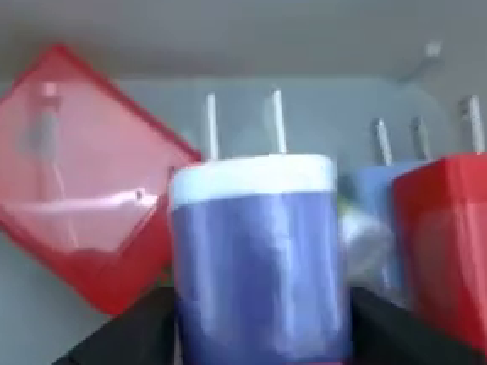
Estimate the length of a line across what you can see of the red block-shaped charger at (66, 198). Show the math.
Real span ≈ 4.6 cm
Endpoints: (26, 249), (139, 108)
Apparent span = sqrt((139 - 26)^2 + (249 - 108)^2) = 181 px
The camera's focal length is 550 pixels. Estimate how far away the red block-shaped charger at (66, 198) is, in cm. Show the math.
Depth = focal length * real span / apparent span = 550 * 4.6 / 181 = 14.0 cm
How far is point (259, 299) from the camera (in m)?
0.088
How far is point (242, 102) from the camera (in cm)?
17.3
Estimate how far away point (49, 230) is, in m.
0.133
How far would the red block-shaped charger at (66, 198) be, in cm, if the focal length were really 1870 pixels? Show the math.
Depth = focal length * real span / apparent span = 1870 * 4.6 / 181 = 47.5 cm
